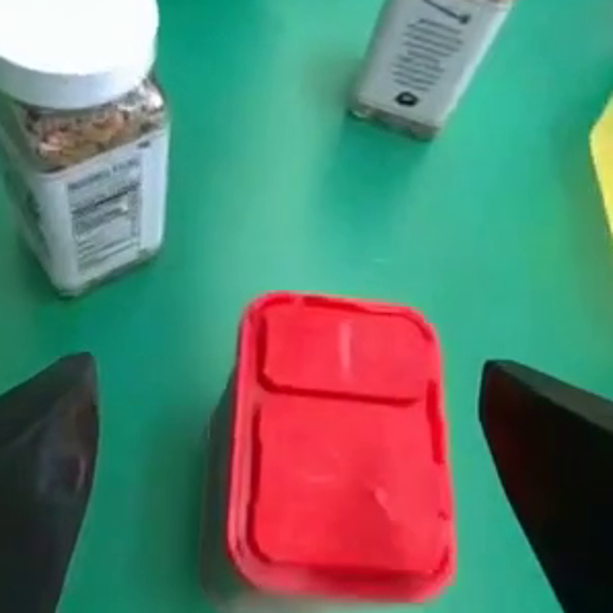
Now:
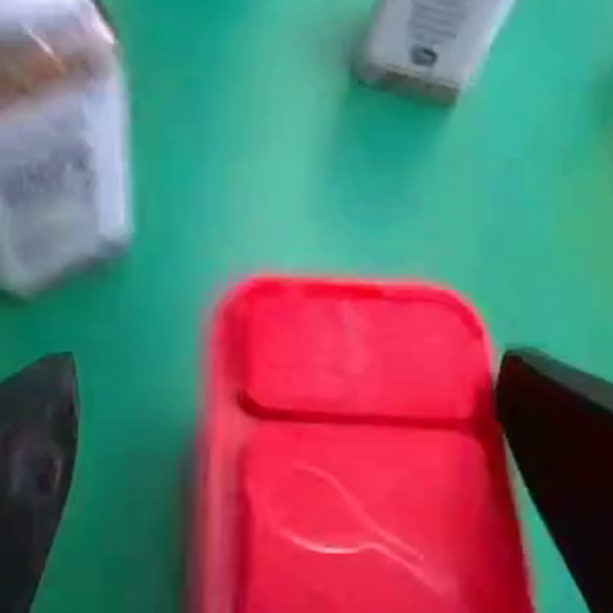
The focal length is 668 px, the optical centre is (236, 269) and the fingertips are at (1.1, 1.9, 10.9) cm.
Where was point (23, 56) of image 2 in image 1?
[101, 122]
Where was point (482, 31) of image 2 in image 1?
[456, 81]
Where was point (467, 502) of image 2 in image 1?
[421, 458]
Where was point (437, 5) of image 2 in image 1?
[418, 59]
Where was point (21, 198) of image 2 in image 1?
[86, 224]
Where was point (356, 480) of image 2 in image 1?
[341, 439]
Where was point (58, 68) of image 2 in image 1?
[124, 129]
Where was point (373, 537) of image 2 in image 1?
[353, 481]
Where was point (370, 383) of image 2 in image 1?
[353, 371]
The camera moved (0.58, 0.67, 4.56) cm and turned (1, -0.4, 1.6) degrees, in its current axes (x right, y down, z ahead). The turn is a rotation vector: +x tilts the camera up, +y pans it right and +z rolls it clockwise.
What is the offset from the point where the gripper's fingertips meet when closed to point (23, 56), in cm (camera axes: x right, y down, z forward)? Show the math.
In image 1: (101, 122)
Lens distortion: small
Without the rotation = (101, 122) rotated by (-1, 0.4, -1.6) degrees = (102, 138)
Disparity in y = 138 - 56 = 82 px
Pixels from centre = 138 - 269 = -131 px
Depth = (focal length * move down - pixels from centre * move ahead) / disparity = (668 * 0.67 - (-131) * 4.56) / 82 = (447.56 - (-597.36)) / 82 = 1044.92 / 82 = 12.7 cm
Right of the camera = (x - centre x) * depth / focal length = (23 - 236) * 12.7 / 668 = -4.0 cm
Down from the camera = (y - centre y) * depth / focal length = (56 - 269) * 12.7 / 668 = -4.0 cm
From the fingertips = (right, down, depth) - fingertips = (-4.0, -4.0, 12.7) - (1.1, 1.9, 10.9) = (-5.1, -5.9, 1.8) cm
Would closing now pinch that exact spot? no
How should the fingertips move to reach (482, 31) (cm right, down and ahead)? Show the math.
In image 1: (456, 81)
Lens distortion: small
Without the rotation = (456, 81) rotated by (-1, 0.4, -1.6) degrees = (455, 87)
Disparity in y = 87 - 31 = 56 px
Pixels from centre = 87 - 269 = -182 px
Depth = (focal length * move down - pixels from centre * move ahead) / disparity = (668 * 0.67 - (-182) * 4.56) / 56 = (447.56 - (-829.92)) / 56 = 1277.48 / 56 = 22.8 cm
Right of the camera = (x - centre x) * depth / focal length = (482 - 236) * 22.8 / 668 = 8.4 cm
Down from the camera = (y - centre y) * depth / focal length = (31 - 269) * 22.8 / 668 = -8.1 cm
From the fingertips = (right, down, depth) - fingertips = (8.4, -8.1, 22.8) - (1.1, 1.9, 10.9) = (7.3, -10.0, 11.9) cm
Would closing now pinch that exact spot? no
